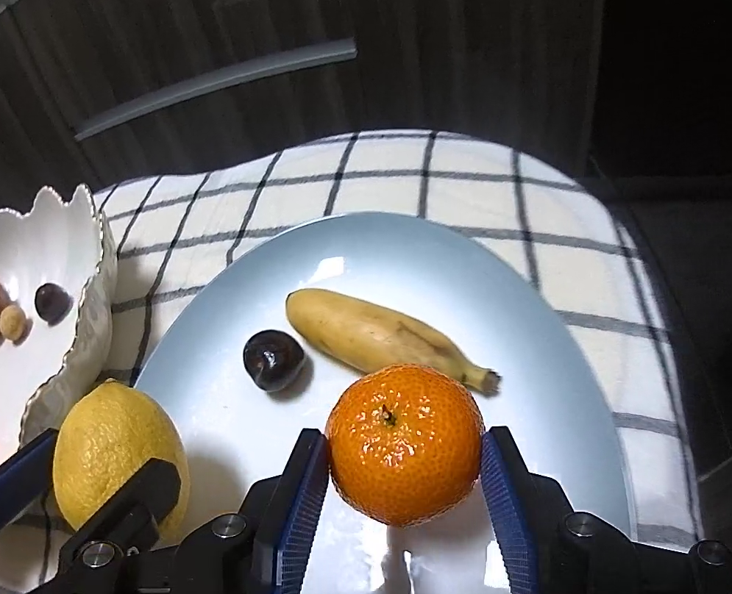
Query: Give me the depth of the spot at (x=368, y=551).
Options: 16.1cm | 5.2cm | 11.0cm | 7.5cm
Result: 16.1cm
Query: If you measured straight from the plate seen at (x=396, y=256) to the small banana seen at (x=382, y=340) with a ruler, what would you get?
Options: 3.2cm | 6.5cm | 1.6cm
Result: 6.5cm
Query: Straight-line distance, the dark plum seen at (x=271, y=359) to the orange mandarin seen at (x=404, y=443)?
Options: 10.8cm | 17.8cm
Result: 10.8cm
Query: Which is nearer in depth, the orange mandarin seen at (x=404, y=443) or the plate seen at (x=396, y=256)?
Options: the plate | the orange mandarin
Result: the orange mandarin
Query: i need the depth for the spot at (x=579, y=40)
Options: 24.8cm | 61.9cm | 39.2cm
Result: 61.9cm
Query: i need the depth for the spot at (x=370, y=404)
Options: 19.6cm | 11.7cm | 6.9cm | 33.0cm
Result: 11.7cm
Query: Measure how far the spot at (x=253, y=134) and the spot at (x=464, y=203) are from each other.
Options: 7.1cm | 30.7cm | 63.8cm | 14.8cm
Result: 63.8cm
